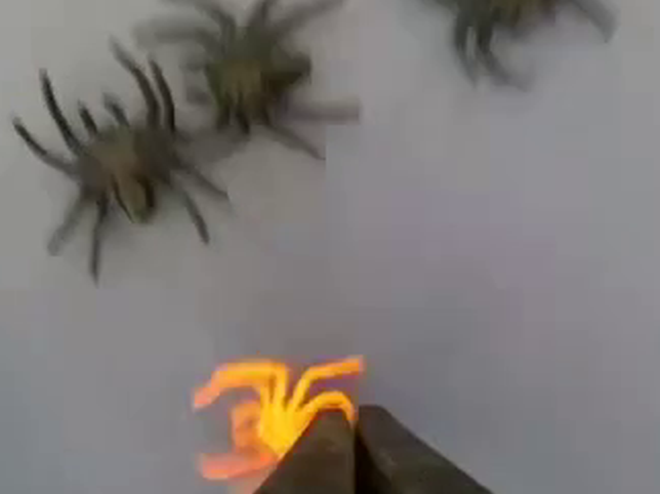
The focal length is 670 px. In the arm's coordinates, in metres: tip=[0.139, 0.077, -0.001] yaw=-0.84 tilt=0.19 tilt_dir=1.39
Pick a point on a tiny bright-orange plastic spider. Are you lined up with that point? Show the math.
Tiny bright-orange plastic spider: at (269, 417)
Spot straight below the gripper: (356, 433)
Offset right in the image ≈ -0.015 m
Offset up in the image ≈ 0.003 m
Image right, in the arm's axes = (cos(yaw), sin(yaw)) = (cos(-0.84), sin(-0.84)) = (0.667, -0.745)
Image up, in the arm's axes = (-sin(yaw), cos(yaw)) = (0.745, 0.667)
Move = offset right · image right + offset up · image up = -0.015 · (0.667, -0.745) + 0.003 · (0.745, 0.667) = (-0.008, 0.013) m
New position = tip + move = (0.139, 0.077) + (-0.008, 0.013) = (0.131, 0.090) m
Distance to move = √((-0.008)² + 0.013²) = 0.015 m
Lined up (within 0.02 m)? 0.015 < 0.02, so yes
